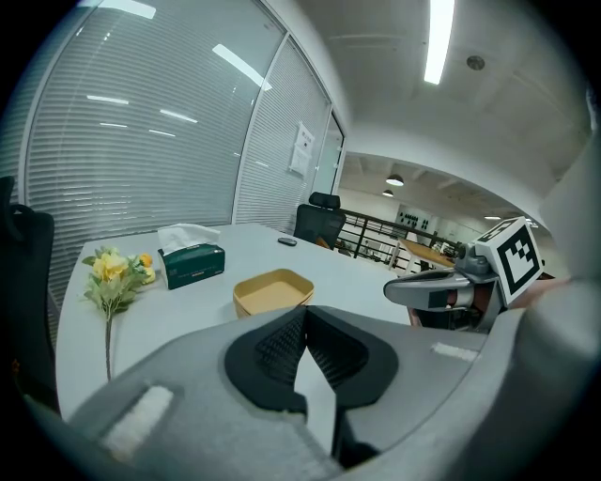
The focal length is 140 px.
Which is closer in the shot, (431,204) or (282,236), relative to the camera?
(282,236)

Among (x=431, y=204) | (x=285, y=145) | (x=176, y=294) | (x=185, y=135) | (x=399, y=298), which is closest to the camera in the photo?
(x=399, y=298)

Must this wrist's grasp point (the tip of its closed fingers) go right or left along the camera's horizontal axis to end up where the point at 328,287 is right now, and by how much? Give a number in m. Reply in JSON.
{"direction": "right", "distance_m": 0.074}

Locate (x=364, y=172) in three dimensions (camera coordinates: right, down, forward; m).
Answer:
(1.940, -2.006, 3.977)

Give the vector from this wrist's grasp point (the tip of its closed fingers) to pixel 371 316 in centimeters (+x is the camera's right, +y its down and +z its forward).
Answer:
(17.3, 15.4, 21.3)

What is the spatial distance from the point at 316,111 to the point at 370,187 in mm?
3379

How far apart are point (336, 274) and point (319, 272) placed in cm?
6.8

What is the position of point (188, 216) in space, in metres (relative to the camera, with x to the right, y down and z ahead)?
(-0.588, -0.106, 0.616)

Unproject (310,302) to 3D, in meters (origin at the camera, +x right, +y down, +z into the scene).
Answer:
(0.021, 0.168, 0.342)

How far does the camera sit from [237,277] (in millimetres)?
374

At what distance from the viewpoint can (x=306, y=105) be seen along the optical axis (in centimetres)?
108.6

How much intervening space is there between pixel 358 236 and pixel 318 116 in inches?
91.43

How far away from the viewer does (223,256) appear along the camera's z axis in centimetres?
36.0

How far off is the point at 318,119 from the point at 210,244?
1.744 m

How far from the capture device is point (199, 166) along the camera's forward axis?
582 mm

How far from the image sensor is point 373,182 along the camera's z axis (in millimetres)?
3947

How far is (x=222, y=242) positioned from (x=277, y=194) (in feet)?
2.475

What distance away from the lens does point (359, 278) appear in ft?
1.711

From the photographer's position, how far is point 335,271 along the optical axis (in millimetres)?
544

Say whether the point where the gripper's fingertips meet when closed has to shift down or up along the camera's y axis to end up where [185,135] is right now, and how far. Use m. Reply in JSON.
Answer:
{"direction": "up", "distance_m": 0.521}

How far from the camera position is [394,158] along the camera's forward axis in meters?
2.057

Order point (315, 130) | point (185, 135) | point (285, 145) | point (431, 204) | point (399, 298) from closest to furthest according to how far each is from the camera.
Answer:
point (399, 298)
point (185, 135)
point (285, 145)
point (315, 130)
point (431, 204)

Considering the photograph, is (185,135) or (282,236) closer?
(185,135)

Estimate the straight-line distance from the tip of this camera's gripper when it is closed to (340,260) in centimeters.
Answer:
59.0

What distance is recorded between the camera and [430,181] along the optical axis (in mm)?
3011

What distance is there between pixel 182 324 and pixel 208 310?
5.9 cm

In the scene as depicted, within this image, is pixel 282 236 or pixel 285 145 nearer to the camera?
pixel 282 236
